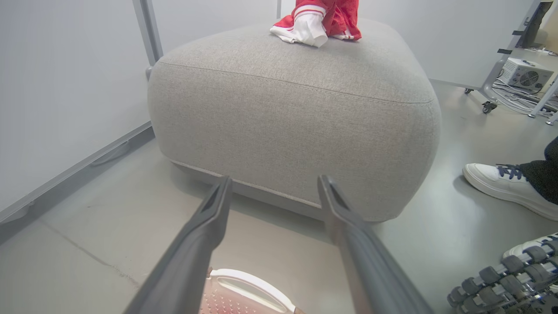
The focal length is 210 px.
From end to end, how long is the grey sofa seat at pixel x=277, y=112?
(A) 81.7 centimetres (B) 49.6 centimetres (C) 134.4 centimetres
(B)
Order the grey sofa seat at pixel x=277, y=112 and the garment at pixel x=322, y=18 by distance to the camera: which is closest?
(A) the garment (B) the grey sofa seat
(B)
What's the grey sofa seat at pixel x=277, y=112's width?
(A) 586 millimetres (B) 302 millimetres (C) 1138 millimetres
(B)
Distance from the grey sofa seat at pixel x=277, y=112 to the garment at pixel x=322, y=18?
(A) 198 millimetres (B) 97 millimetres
(A)
